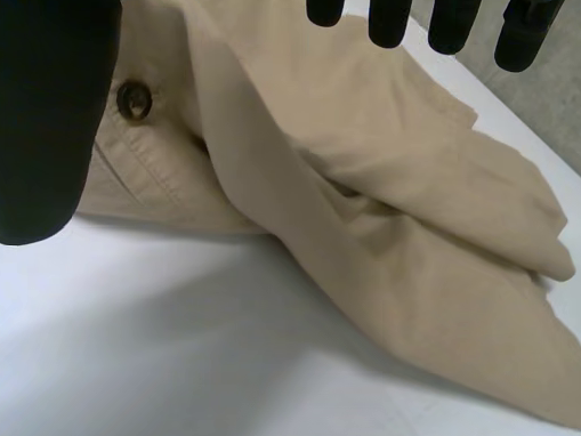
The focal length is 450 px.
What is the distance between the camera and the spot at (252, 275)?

23.2 cm.

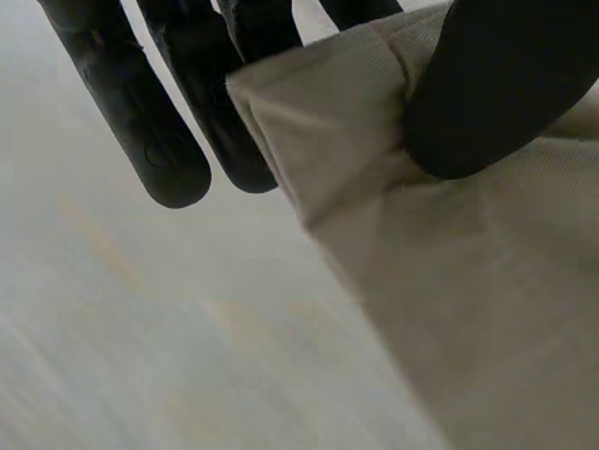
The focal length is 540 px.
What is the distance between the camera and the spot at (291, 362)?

51.2 cm.

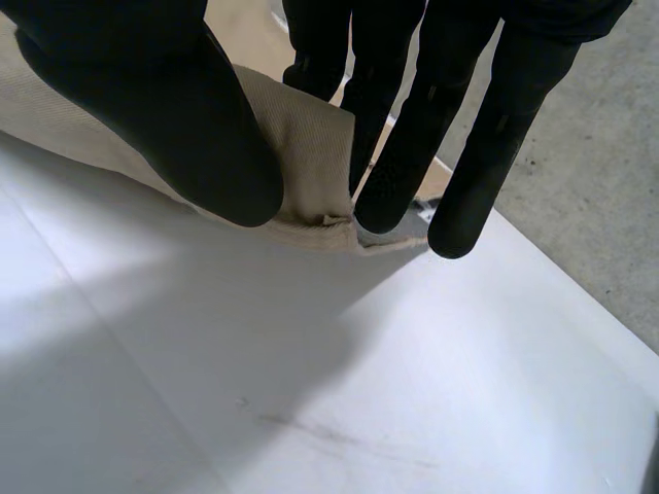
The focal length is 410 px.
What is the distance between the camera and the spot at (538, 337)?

32.1 cm.

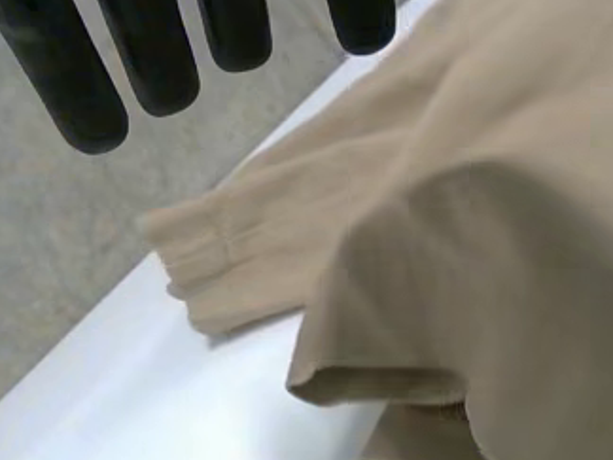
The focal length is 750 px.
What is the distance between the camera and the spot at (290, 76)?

66.4 cm.

